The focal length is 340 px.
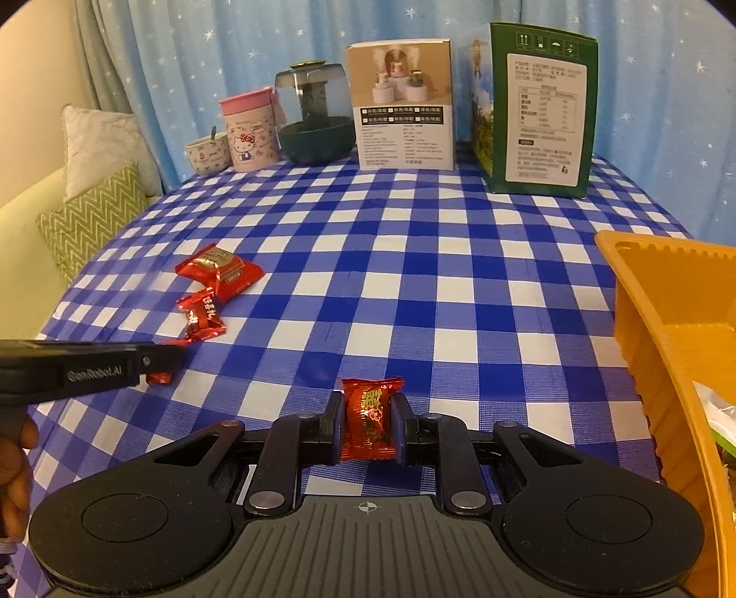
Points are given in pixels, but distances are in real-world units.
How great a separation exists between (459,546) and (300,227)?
32.9 centimetres

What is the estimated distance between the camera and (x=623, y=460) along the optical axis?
0.137 metres

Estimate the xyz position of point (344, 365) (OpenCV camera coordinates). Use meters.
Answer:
(-0.014, 0.029, 0.210)

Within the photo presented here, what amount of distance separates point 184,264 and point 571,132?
41.6cm

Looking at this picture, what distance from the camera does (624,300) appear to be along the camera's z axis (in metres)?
0.165

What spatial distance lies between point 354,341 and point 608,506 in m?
0.186

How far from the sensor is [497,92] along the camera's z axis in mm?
279

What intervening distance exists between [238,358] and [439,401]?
0.135m

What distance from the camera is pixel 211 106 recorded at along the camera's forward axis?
0.796 m

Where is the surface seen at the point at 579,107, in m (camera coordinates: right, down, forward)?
(0.229, -0.227, 0.266)

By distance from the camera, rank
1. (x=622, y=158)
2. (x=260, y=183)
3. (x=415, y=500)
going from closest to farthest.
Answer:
1. (x=415, y=500)
2. (x=260, y=183)
3. (x=622, y=158)

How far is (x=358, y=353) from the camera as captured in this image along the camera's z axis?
0.706 ft

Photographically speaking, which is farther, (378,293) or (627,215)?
(627,215)

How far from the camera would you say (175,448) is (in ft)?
0.232

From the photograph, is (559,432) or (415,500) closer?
(415,500)

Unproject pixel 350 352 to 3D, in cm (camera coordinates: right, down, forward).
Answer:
(-1.0, 2.2, 21.7)

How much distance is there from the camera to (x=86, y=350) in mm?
121

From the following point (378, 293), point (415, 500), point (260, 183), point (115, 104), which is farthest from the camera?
point (115, 104)

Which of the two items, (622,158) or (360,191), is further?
(622,158)

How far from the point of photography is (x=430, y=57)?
325 millimetres

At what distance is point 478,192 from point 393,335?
0.769 feet

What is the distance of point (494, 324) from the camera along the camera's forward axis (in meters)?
0.220

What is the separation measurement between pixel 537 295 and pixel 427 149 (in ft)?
0.904
